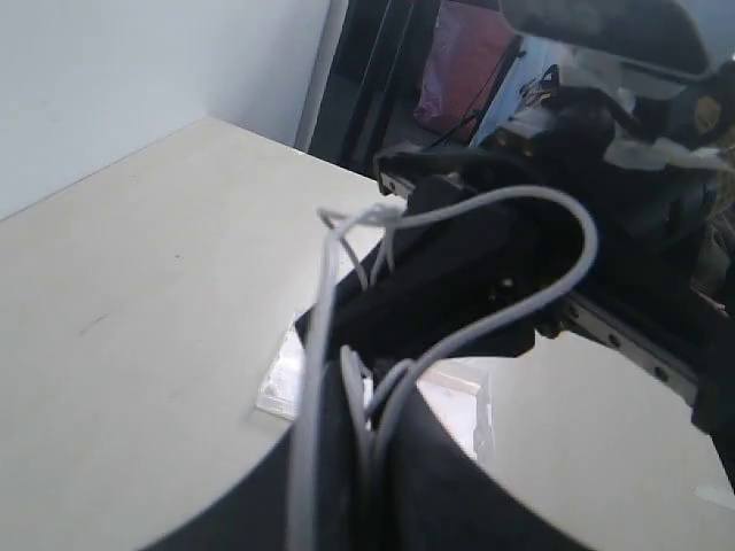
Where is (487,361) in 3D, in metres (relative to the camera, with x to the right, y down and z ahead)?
(0.119, 0.109, 0.555)

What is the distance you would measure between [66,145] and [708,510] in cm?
66.2

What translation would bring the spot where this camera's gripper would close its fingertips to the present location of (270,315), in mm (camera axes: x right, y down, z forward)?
(-88, 28, 394)

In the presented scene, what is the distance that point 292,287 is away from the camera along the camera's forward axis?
21.99 inches

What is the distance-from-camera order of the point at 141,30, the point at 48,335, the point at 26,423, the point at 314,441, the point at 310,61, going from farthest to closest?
the point at 310,61, the point at 141,30, the point at 48,335, the point at 26,423, the point at 314,441

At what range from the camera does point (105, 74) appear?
0.569 metres

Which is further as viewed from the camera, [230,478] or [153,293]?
[153,293]

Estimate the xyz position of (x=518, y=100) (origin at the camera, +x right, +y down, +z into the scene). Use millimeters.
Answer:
(548, -536, 2035)

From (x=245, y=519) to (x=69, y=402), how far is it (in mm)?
373

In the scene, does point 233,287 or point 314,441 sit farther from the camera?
point 233,287

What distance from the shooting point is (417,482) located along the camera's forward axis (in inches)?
2.87

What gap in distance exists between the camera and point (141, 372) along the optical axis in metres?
0.417

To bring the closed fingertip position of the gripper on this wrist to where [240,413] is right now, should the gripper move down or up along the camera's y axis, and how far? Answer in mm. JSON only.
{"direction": "down", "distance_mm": 87}

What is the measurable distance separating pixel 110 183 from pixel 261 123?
0.544 meters

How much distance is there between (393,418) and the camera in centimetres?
9.0

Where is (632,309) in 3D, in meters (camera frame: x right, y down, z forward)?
(0.070, 0.016, 0.150)

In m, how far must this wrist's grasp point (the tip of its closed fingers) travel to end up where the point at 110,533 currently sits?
0.274

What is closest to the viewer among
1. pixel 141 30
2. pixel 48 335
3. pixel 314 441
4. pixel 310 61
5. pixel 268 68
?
pixel 314 441

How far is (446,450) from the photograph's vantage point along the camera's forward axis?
0.082 m

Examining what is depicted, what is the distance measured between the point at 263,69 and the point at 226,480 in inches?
31.48

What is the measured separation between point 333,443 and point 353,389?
1.8 centimetres

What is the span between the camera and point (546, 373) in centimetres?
56.7

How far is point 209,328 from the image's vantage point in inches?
18.73

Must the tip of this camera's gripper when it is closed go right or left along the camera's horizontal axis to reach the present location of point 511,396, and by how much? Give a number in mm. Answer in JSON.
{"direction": "right", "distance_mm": 132}

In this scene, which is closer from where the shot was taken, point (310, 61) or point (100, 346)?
point (100, 346)

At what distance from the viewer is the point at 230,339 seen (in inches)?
18.62
